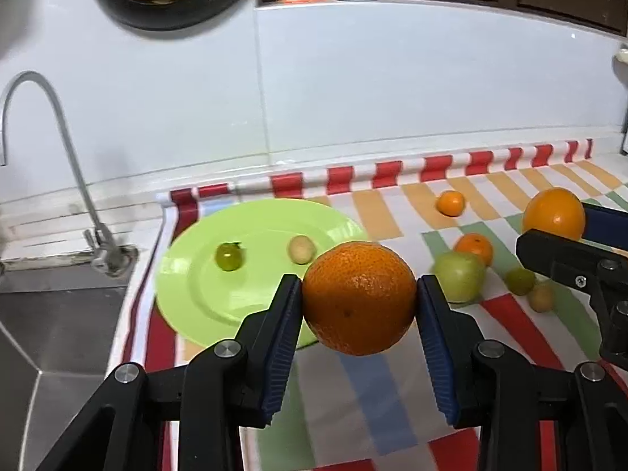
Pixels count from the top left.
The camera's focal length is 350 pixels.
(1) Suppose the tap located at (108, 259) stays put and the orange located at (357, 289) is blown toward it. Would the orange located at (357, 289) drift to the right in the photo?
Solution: No
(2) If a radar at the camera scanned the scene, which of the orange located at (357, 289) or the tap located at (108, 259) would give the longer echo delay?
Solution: The tap
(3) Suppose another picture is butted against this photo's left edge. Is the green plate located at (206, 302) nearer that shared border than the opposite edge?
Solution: Yes
